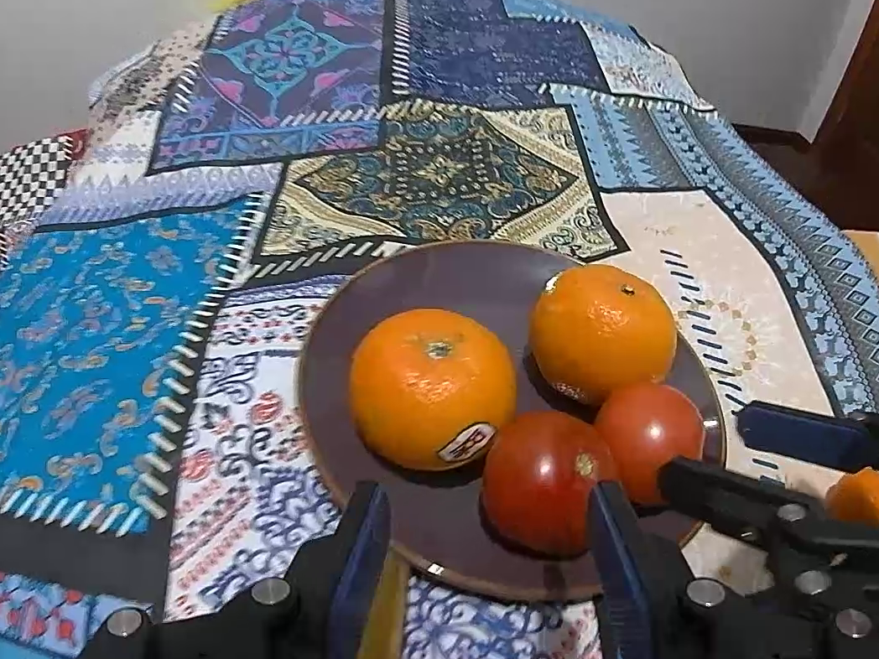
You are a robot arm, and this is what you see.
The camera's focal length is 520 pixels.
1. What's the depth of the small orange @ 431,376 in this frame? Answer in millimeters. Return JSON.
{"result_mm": 176}
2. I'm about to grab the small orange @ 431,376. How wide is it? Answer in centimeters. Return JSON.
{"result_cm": 6}
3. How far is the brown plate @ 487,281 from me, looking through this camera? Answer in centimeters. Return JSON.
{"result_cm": 27}
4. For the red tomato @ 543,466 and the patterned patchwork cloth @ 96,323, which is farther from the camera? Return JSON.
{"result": "patterned patchwork cloth"}
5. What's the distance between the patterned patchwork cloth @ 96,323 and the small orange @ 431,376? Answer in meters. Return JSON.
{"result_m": 0.22}
